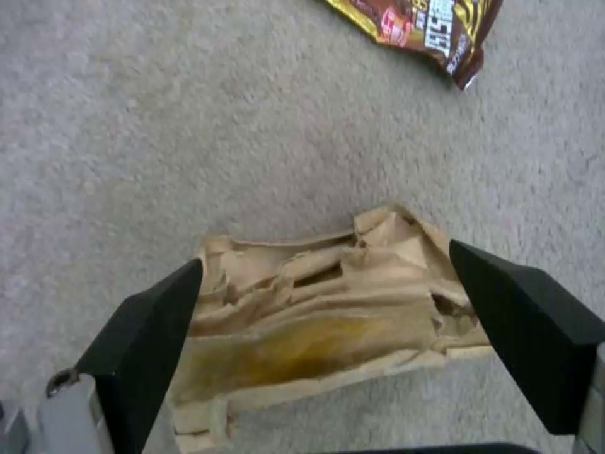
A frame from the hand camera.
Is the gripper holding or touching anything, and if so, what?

Crumpled brown paper, between its fingers

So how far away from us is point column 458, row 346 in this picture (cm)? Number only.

16.6

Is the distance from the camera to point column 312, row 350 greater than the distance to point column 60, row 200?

Nope

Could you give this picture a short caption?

Robot gripper over litter on a speckled surface

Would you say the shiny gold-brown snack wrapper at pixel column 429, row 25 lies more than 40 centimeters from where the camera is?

Nope

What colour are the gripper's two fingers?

The gripper's fingers are black.

